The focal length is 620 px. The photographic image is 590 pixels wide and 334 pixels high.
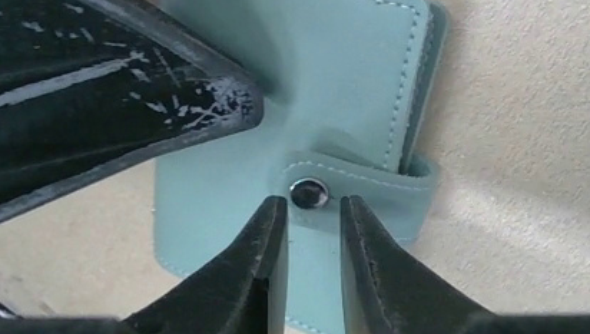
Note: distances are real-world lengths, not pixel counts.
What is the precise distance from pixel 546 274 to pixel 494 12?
73 millimetres

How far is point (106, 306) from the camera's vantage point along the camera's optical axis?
0.867 feet

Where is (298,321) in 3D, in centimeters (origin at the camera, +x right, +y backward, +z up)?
(0.1, -19.0, -4.7)

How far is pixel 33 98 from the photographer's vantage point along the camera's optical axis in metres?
0.13

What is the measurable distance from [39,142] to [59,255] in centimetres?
14.5

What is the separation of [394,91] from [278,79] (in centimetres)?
3.0

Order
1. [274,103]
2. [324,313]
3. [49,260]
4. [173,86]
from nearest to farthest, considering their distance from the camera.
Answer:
1. [173,86]
2. [274,103]
3. [324,313]
4. [49,260]

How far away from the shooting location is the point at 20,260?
0.915 ft

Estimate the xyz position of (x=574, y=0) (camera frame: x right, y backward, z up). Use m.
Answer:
(0.063, -0.136, 0.037)

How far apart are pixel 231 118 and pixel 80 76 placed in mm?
36

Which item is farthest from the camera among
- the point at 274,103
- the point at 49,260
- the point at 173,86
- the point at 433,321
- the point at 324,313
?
the point at 49,260

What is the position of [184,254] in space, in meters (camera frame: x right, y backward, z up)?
(-0.036, -0.204, -0.028)

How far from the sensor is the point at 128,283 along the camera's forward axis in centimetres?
25.1

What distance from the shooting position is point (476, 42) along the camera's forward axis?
15.0 cm

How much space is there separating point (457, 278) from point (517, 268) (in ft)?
0.06

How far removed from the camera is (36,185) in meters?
0.13

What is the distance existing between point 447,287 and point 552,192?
3.18 inches

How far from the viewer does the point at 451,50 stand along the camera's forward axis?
153 mm

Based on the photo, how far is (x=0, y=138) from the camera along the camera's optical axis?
5.09 inches

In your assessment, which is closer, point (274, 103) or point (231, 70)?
point (231, 70)

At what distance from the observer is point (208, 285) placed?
9.1 cm

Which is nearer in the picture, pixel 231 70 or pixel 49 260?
pixel 231 70
